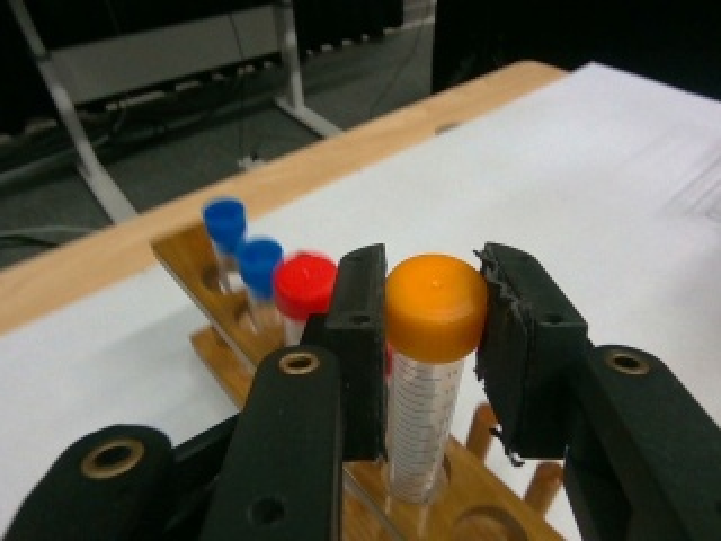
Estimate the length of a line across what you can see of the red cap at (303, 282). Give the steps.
Physical size ≈ 2.2 cm
Edges: (295, 319), (310, 253)
Size in the image = √((310 − 295)² + (319 − 253)²) = 68 px
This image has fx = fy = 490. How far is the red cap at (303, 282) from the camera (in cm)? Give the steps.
Distance = focal length × physical size ÷ size in the image = 490 × 2.2 ÷ 68 = 15.9 cm
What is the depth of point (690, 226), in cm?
38.5
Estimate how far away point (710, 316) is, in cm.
31.4
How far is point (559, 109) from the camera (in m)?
0.54
